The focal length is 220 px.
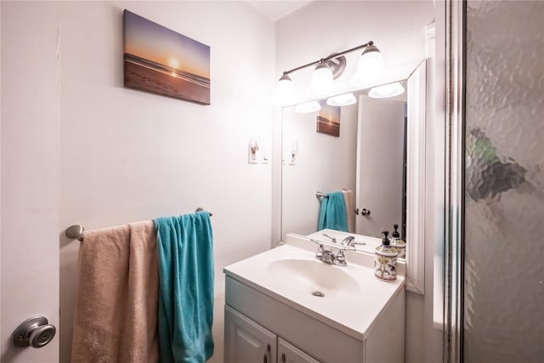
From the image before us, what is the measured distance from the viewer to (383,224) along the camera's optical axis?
3.63 feet

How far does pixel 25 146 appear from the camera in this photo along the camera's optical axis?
1.51ft

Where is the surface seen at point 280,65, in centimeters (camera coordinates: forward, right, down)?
(147, 5, -78)

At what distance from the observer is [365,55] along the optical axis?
1.00m

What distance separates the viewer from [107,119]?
2.75ft

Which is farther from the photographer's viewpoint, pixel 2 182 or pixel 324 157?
pixel 324 157

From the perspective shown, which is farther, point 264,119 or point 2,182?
point 264,119

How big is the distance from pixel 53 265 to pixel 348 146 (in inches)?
48.6

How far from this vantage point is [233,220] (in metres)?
1.27

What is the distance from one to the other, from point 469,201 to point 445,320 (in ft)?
1.08

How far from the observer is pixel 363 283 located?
963 mm

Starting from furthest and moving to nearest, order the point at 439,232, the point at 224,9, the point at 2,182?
1. the point at 224,9
2. the point at 439,232
3. the point at 2,182

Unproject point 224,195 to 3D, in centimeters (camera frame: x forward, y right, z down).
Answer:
(123, -27, 8)

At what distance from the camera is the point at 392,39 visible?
3.35 feet

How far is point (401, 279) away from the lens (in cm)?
98

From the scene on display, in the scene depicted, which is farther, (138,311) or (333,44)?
(333,44)

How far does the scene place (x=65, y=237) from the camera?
0.76 metres

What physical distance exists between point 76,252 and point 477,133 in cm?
129

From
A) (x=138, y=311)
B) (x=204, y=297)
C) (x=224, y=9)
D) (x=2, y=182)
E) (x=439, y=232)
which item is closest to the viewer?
(x=2, y=182)

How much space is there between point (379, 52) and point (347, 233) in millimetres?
924

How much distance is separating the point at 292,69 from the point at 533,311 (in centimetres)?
141

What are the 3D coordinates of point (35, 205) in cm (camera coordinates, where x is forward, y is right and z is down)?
(47, -51, 5)

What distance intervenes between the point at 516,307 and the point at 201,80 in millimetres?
1319
